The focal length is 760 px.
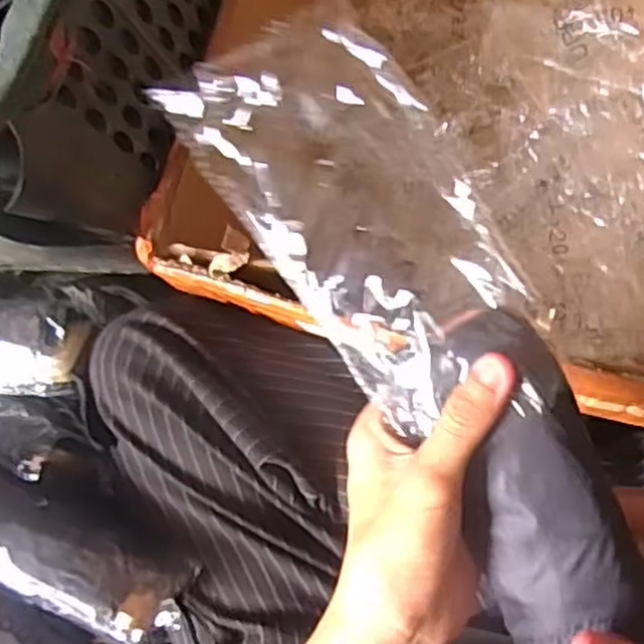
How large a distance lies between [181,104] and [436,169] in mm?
113

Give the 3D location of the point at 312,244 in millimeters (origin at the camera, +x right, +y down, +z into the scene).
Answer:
(-3, -32, 325)

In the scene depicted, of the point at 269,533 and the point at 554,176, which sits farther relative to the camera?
the point at 554,176

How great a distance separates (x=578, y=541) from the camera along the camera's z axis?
0.281 meters

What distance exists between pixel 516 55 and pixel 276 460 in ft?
1.172

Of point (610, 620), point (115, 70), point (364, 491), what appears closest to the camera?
point (610, 620)

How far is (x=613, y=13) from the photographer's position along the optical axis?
1.906 feet

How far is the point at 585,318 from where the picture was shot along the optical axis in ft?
1.821

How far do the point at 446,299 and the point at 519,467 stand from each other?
0.256 ft

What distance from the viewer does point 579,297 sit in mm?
552

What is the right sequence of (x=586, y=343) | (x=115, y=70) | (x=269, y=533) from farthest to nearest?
(x=586, y=343), (x=269, y=533), (x=115, y=70)

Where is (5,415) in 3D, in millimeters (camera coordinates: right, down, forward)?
(-206, 63, 534)

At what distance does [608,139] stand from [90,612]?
49.1 centimetres

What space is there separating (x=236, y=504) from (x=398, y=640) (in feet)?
0.703

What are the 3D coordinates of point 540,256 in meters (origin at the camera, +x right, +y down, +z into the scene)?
(0.169, -0.050, 0.575)

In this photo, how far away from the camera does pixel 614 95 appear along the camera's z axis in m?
0.570

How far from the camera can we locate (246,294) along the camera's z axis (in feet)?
1.534

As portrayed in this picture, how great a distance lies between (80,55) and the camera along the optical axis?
41.1cm

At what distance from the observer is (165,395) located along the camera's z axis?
49.7cm

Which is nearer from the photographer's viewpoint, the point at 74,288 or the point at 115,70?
the point at 115,70

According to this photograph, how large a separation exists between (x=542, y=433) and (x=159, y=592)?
0.915 ft

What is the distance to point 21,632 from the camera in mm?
487
